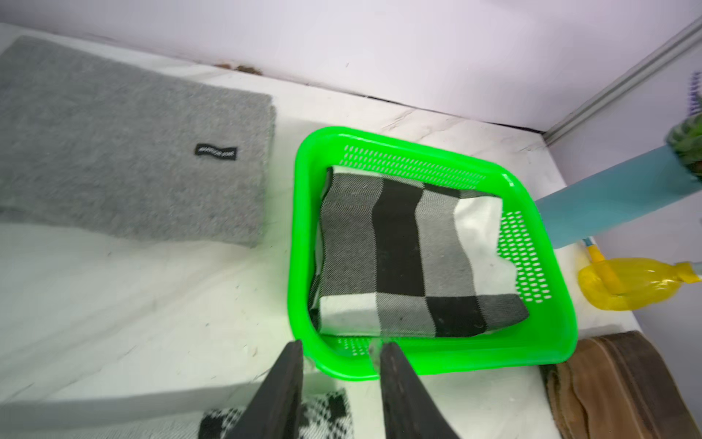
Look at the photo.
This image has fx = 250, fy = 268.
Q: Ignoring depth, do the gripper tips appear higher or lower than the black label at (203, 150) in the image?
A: lower
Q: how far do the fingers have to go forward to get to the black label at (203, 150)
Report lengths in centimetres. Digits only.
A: 24.1
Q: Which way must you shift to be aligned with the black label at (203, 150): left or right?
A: left
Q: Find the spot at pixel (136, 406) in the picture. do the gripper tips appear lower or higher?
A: higher
